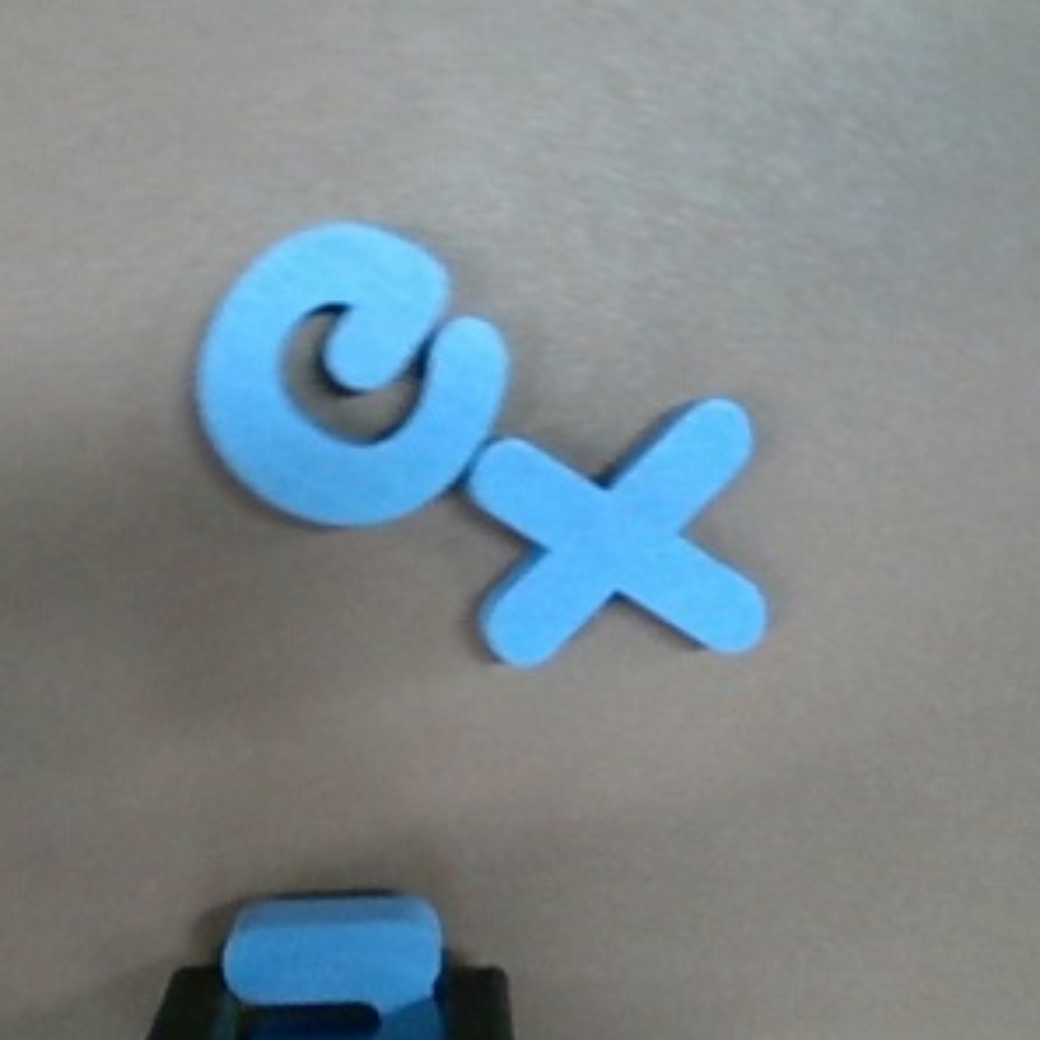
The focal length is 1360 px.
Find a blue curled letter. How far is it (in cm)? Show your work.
Position in the image: (362, 274)
Edges: (245, 277), (453, 485)
Apparent size = sqrt((453 - 245)^2 + (485 - 277)^2) = 294 px
True size ≈ 3.1 cm
Distance from the camera = focal length * true size / apparent size = 1360 * 3.1 / 294 = 14.3 cm
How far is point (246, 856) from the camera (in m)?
0.159
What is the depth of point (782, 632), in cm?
16.2
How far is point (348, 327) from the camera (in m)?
0.145
